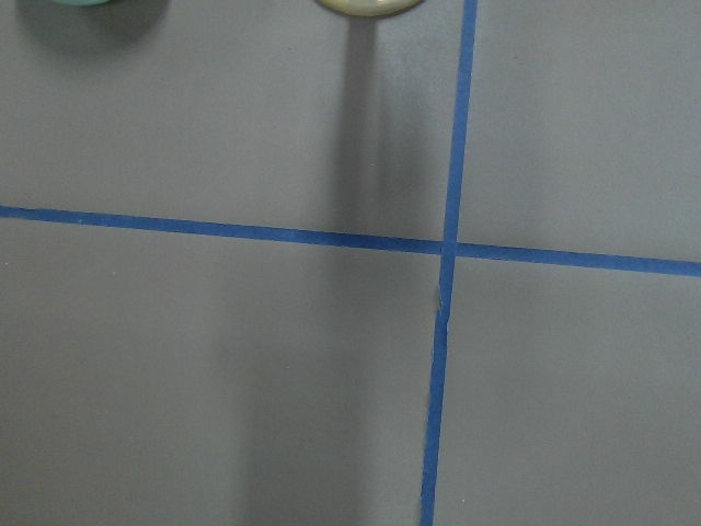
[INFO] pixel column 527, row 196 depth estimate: 37 cm
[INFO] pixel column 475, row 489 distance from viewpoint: 35 cm
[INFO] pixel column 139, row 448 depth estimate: 38 cm
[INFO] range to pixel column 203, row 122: 40 cm
